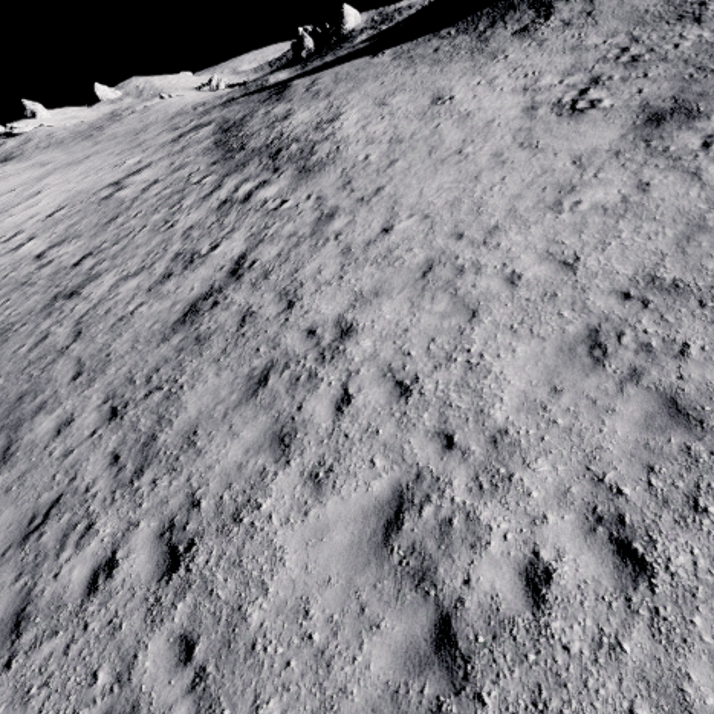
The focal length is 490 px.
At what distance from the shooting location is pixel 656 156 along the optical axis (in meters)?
11.2

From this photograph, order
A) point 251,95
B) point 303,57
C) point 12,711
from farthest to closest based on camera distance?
1. point 303,57
2. point 251,95
3. point 12,711

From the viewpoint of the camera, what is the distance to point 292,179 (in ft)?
56.0

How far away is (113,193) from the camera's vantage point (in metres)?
21.9

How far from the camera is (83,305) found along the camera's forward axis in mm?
14200

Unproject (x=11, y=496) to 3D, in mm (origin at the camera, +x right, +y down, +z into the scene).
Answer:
(-5900, 2432, 8936)

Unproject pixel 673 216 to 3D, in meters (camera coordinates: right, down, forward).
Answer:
(6.28, -2.77, 9.29)

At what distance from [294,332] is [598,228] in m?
6.56

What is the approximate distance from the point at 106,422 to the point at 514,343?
773 centimetres

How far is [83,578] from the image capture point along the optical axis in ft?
23.0

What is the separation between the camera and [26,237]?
2032 centimetres

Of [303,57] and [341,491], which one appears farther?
[303,57]

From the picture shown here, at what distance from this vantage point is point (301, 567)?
6.07 metres

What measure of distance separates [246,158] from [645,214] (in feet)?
51.1

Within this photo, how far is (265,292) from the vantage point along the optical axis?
38.7 feet

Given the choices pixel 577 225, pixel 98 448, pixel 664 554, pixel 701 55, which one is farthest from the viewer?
pixel 701 55

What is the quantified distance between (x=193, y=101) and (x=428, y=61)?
79.0ft

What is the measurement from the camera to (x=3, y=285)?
56.0 ft

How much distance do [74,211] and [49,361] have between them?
11589 millimetres

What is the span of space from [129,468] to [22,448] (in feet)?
9.57

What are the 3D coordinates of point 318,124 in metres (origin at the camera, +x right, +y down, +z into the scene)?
(-1.47, -9.60, 21.22)

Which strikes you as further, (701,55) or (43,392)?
(701,55)

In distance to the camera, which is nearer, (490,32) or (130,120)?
(490,32)
